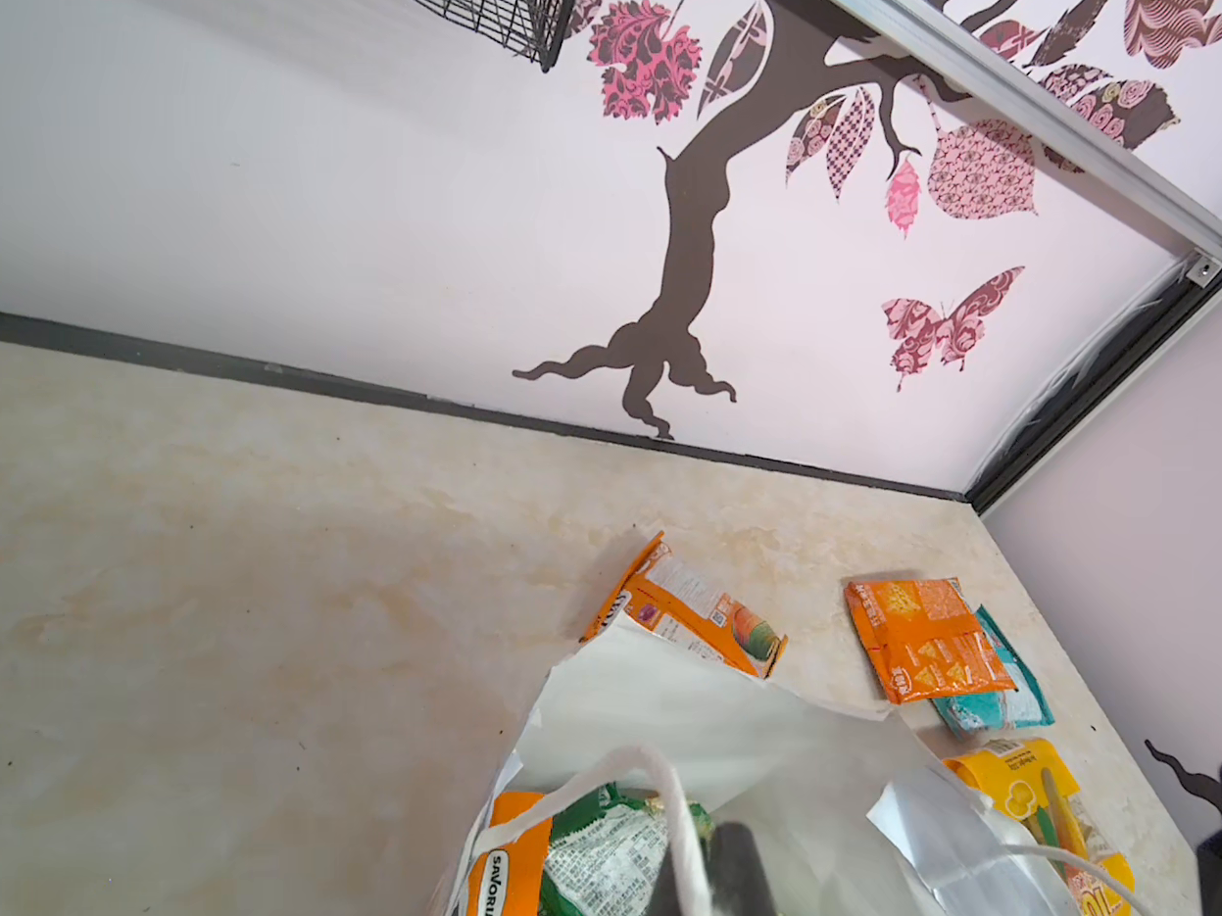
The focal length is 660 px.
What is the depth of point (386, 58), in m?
0.437
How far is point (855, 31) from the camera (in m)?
0.516
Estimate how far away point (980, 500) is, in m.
1.028
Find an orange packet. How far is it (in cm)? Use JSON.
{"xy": [917, 626], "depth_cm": 67.1}
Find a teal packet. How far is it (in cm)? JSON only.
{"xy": [976, 711], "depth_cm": 64.6}
